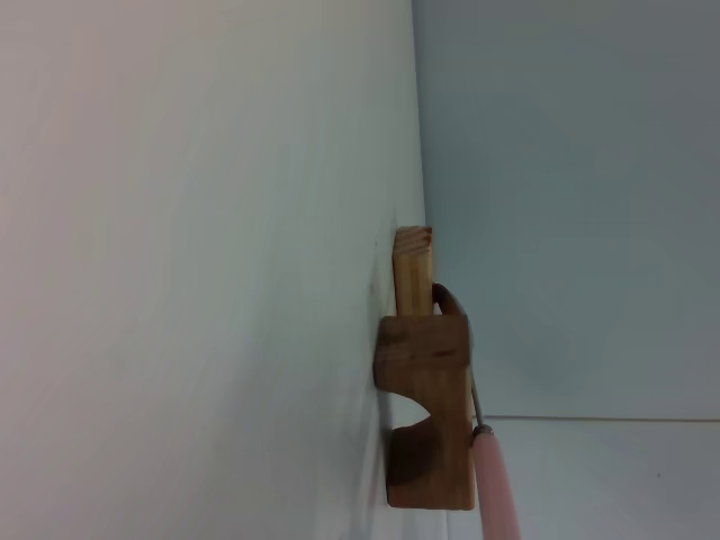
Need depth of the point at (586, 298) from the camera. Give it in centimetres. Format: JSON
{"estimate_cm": 54.8}

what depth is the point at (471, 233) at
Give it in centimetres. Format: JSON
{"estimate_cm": 53.1}

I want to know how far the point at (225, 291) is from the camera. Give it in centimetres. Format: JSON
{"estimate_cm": 8.7}

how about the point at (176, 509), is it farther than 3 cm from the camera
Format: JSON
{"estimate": true}

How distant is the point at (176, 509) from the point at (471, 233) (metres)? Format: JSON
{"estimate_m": 0.476}

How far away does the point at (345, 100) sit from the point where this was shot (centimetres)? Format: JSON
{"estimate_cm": 18.4}

